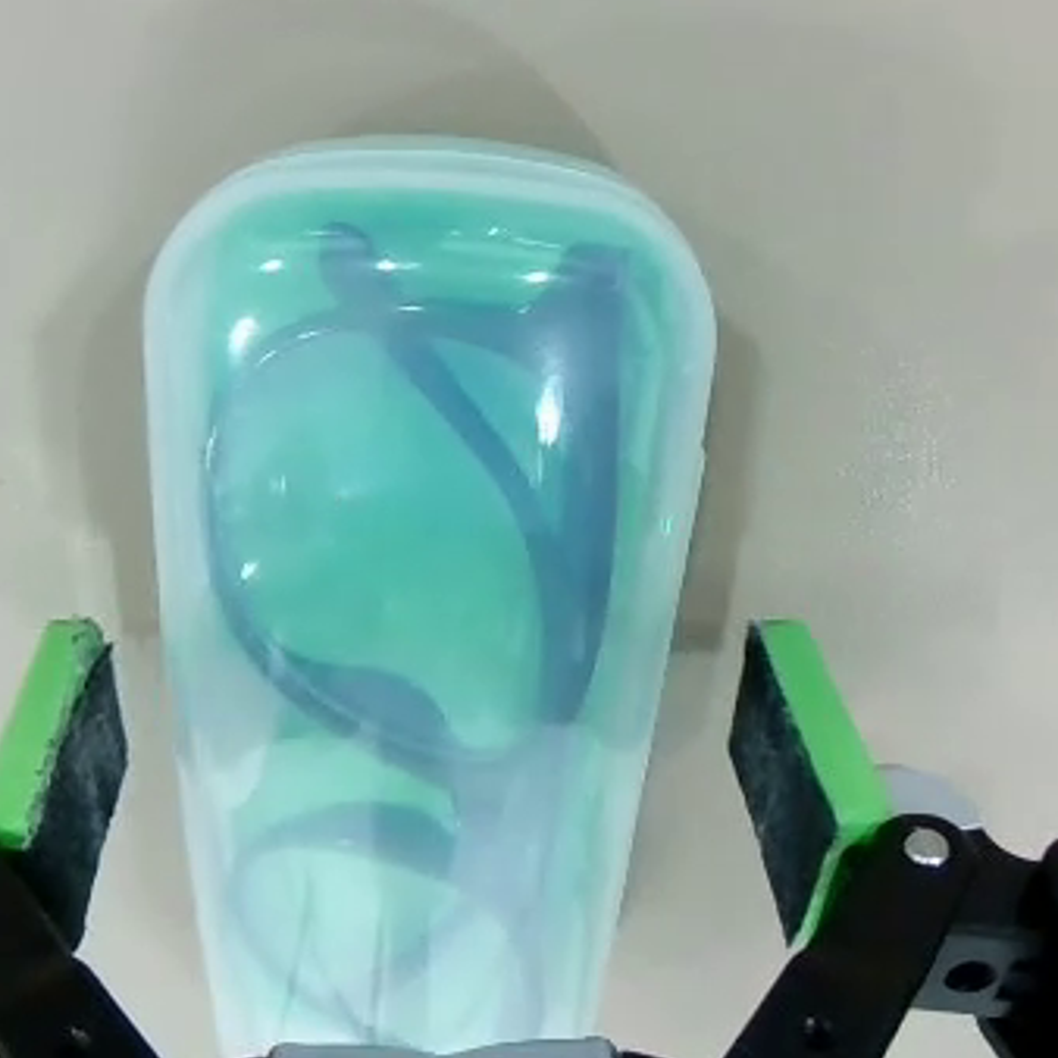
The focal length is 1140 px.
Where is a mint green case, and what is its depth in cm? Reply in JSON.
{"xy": [430, 352], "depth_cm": 12.5}
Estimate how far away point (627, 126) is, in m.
0.135
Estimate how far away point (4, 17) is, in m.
0.127
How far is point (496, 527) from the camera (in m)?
0.130
